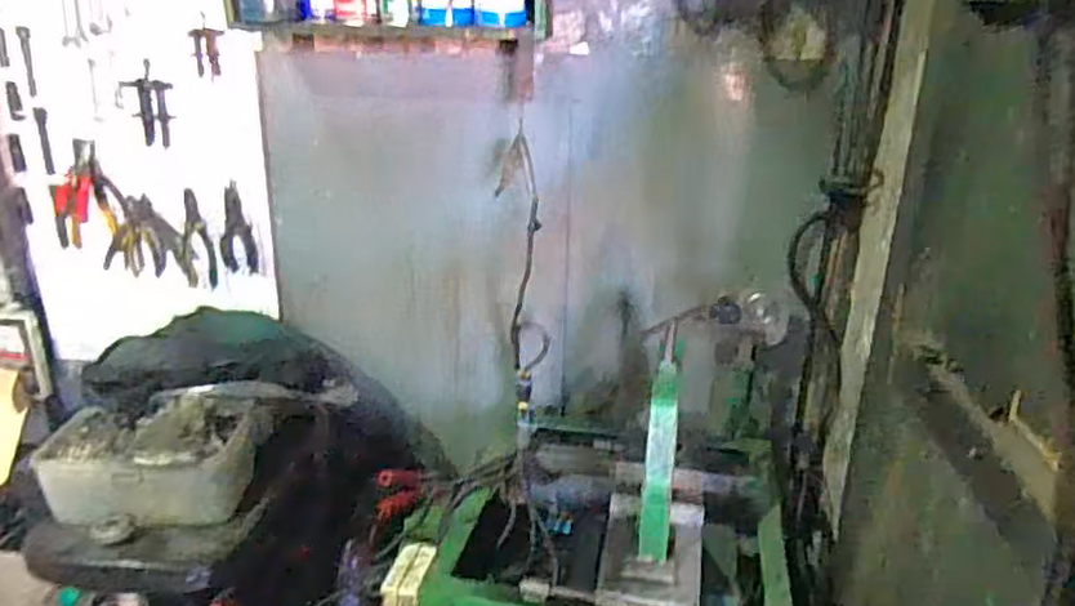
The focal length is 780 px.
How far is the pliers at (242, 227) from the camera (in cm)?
152.6
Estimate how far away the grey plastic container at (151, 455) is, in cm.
118.0
